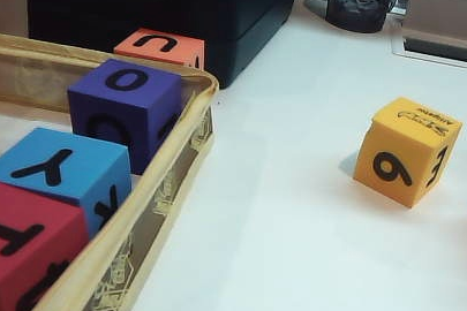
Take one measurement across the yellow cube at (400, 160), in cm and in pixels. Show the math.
Real size ≈ 6.9 cm
Endpoints: (386, 195), (424, 106)
Apparent size = √((424 - 386)² + (195 - 106)²) = 97 px
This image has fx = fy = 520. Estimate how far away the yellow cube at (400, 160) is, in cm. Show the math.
Distance from the camera = focal length × real size / apparent size = 520 × 6.9 / 97 = 37.0 cm
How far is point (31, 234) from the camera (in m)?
0.211
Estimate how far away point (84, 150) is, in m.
0.264
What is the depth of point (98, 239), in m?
0.222
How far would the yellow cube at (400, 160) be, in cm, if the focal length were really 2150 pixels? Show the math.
Distance from the camera = focal length × real size / apparent size = 2150 × 6.9 / 97 = 152.9 cm
